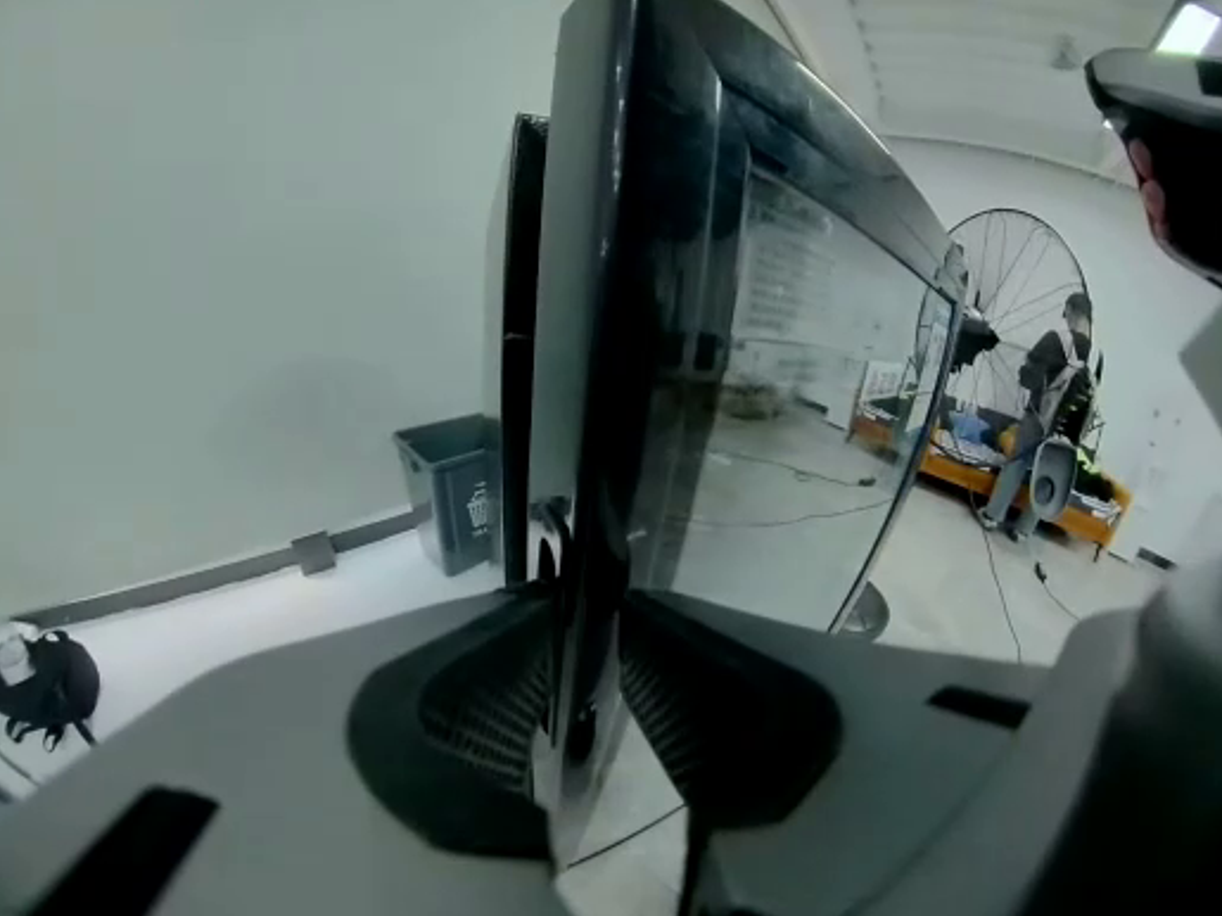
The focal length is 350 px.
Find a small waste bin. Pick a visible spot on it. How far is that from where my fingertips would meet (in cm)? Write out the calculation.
Where the fingertips would meet: pixel (613, 584), depth ≈ 11.0 cm
Small waste bin: pixel (449, 497), depth ≈ 59.6 cm
Forward = object depth - fingertip depth = 59.6 - 11.0 = 48.6 cm
Right of the fingertips ≈ -25.4 cm
Down from the fingertips ≈ 8.0 cm
Straight-line distance = √(forward² + right² + down²) = √(48.6² + (-25.4)² + 8.0²) = 55.4 cm
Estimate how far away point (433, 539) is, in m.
0.649
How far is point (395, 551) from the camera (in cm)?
71.0
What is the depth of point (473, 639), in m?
0.067
